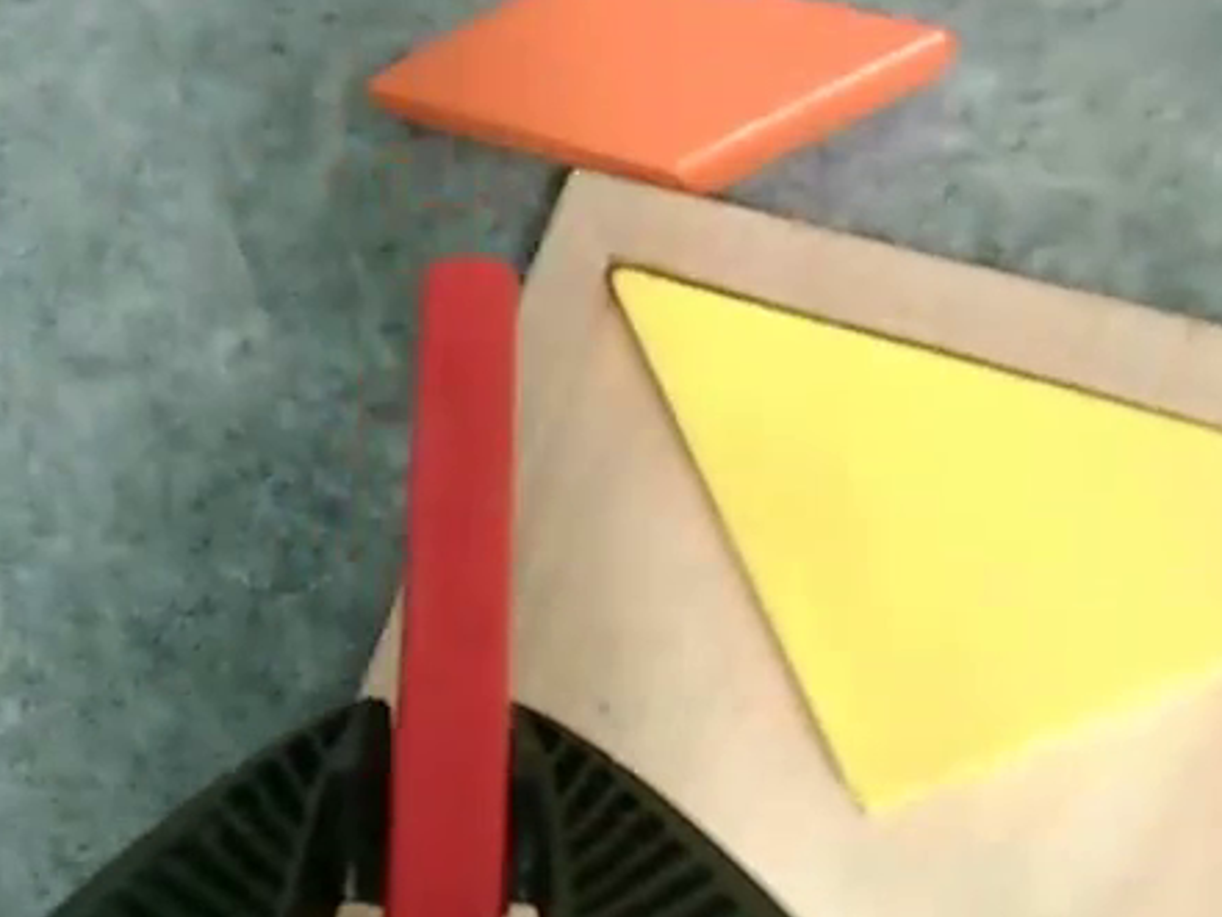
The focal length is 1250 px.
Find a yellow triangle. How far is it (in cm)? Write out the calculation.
Position in the image: (957, 538)
Opposite edges: (879, 807), (998, 372)
Size in pixels = √((998 - 879)² + (807 - 372)²) = 451 px
Real size ≈ 4.8 cm
Distance from the camera = focal length · real size / size in pixels = 1250 · 4.8 / 451 = 13.3 cm
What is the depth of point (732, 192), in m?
0.159
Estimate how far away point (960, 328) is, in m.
0.138
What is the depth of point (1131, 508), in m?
0.128
